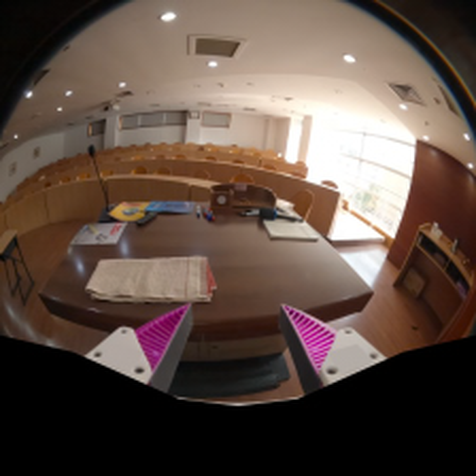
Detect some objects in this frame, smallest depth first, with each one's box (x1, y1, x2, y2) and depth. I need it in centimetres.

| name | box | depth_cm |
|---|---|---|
| folded beige towel | [85, 257, 210, 302] | 49.9 |
| black gooseneck microphone | [87, 144, 115, 223] | 79.4 |
| black remote control | [136, 212, 157, 225] | 85.4 |
| yellow booklet | [108, 202, 151, 221] | 91.5 |
| white notebook | [264, 219, 319, 240] | 92.9 |
| blue booklet | [144, 202, 196, 212] | 100.0 |
| wooden chair | [289, 189, 314, 221] | 252.1 |
| wooden chair | [230, 172, 255, 185] | 308.5 |

